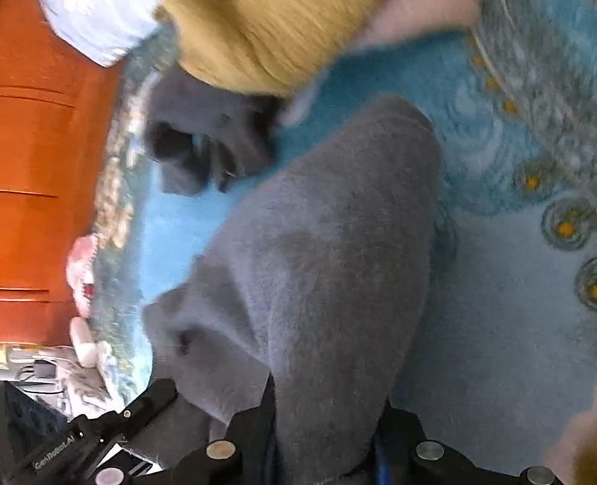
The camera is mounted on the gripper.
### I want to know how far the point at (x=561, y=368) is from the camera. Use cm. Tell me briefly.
11.3 cm or so.

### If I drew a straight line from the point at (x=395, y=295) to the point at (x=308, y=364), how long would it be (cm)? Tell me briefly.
3.5 cm or so.

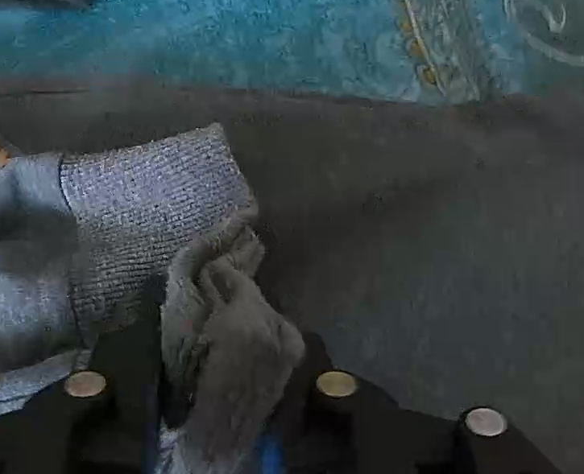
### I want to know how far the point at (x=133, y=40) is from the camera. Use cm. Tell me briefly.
23.6 cm or so.

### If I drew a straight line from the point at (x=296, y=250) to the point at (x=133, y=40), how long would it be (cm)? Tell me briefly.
14.0 cm or so.

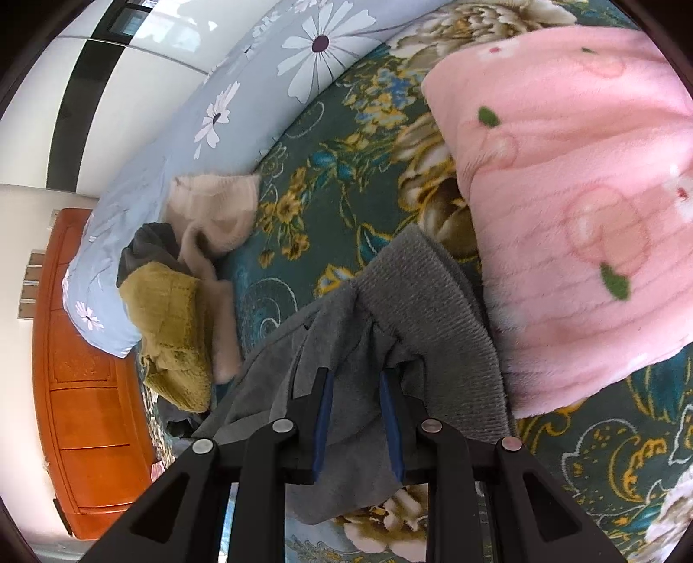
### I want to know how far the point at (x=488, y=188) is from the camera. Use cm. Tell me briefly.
10.8 cm or so.

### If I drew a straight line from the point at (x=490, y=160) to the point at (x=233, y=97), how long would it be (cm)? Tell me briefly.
49.3 cm or so.

